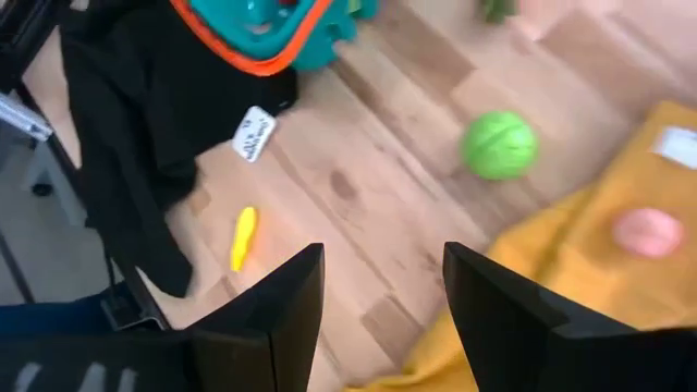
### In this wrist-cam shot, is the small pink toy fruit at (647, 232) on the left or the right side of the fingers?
right

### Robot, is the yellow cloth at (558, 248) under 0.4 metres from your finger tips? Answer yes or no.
yes

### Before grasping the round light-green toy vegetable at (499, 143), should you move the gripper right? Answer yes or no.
yes

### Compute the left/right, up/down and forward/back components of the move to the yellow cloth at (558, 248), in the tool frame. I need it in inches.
right 5.2 inches, down 2.6 inches, forward 4.9 inches

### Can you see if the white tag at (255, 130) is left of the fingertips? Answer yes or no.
yes

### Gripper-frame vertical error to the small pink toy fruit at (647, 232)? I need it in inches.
down 1.6 inches

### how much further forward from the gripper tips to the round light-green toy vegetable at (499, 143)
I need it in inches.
5.8 inches

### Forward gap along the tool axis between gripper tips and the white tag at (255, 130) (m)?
0.260 metres

